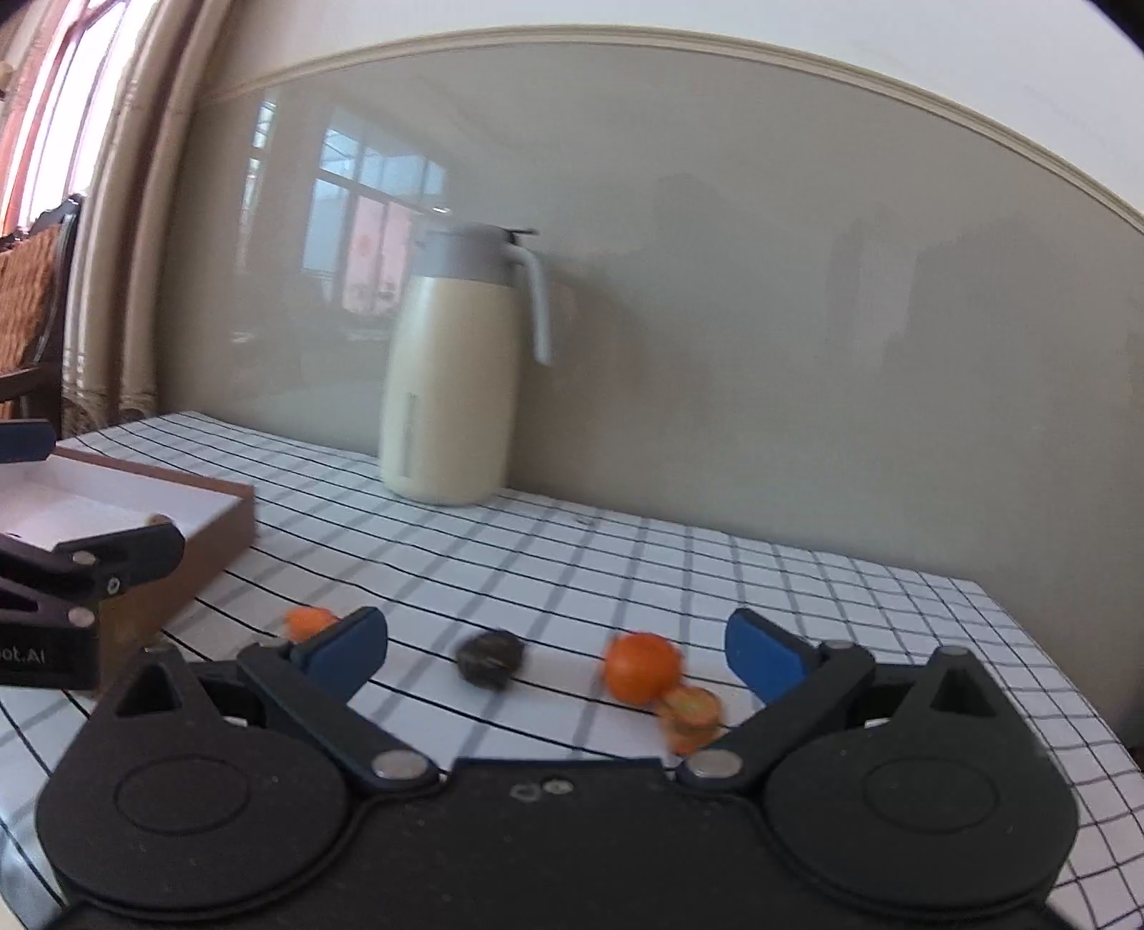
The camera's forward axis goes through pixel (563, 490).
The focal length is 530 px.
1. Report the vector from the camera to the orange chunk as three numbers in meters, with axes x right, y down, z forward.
(0.061, 0.110, 0.235)
